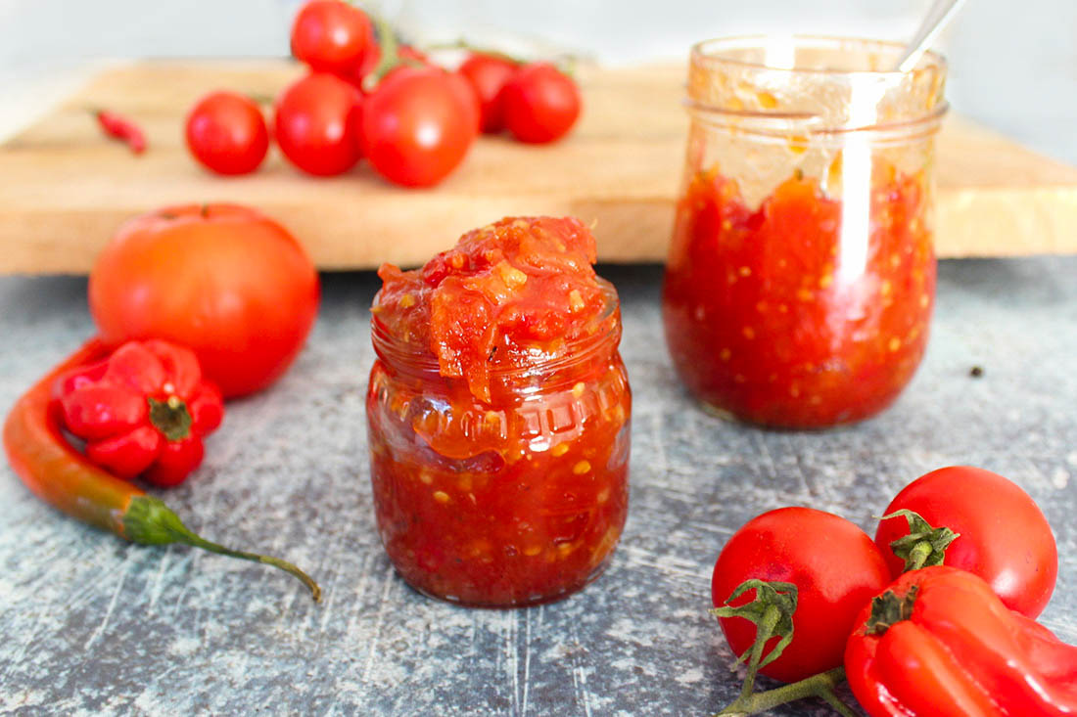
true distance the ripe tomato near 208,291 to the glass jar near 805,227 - 179 millimetres
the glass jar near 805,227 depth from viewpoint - 428 millimetres
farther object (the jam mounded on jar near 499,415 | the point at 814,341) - The point at 814,341
